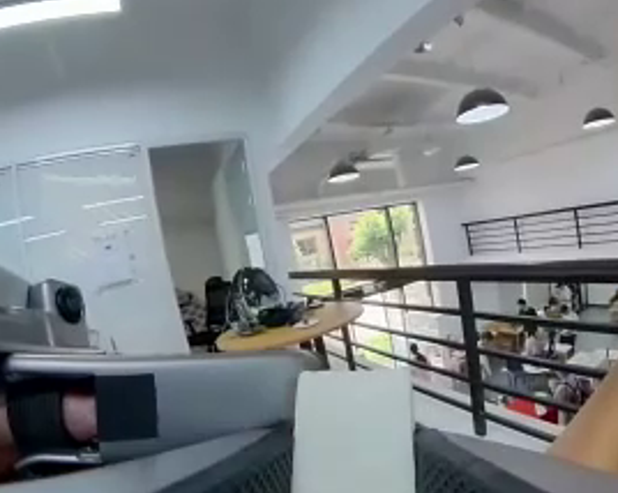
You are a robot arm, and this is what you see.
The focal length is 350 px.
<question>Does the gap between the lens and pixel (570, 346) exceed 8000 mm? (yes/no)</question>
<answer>No.</answer>
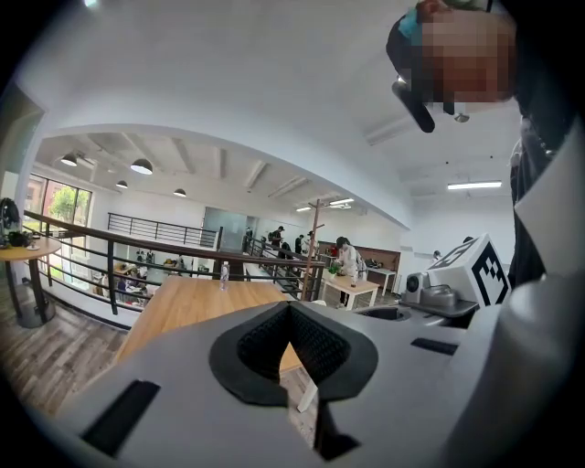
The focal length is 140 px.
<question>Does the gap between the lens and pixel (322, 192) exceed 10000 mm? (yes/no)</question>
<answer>No.</answer>
